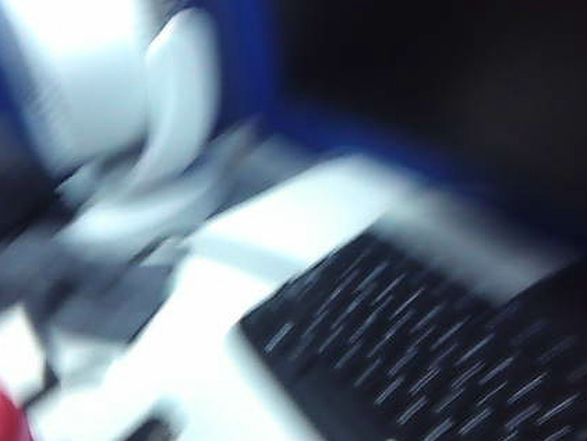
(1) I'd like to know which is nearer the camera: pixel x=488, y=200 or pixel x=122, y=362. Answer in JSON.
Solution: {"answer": "pixel x=122, y=362"}
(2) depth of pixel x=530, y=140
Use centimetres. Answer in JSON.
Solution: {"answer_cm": 31.1}
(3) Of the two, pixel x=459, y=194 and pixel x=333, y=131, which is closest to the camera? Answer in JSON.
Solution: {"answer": "pixel x=459, y=194"}
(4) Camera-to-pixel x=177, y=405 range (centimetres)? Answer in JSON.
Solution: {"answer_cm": 40.6}
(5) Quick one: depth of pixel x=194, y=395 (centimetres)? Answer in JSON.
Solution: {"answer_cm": 41.1}
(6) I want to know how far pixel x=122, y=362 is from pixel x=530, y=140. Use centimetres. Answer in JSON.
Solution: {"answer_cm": 30.5}
